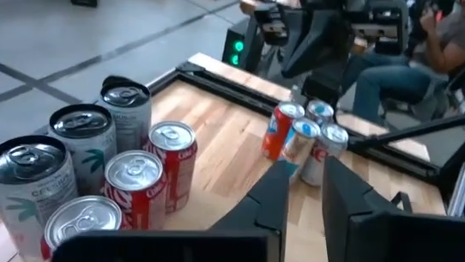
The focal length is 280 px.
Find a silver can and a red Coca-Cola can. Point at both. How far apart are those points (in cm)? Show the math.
Silver can: at (331, 143), depth: about 50.7 cm
Red Coca-Cola can: at (135, 185), depth: about 27.0 cm
Gap across the image: about 24.7 cm
Depth gap = 50.7 - 27.0 = 23.7 cm
Total distance = sqrt(gap across the image^2 + depth gap^2) = sqrt(24.7^2 + 23.7^2) = 34.2 cm
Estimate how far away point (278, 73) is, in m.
2.616
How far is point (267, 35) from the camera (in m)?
0.377
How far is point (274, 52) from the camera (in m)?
2.719
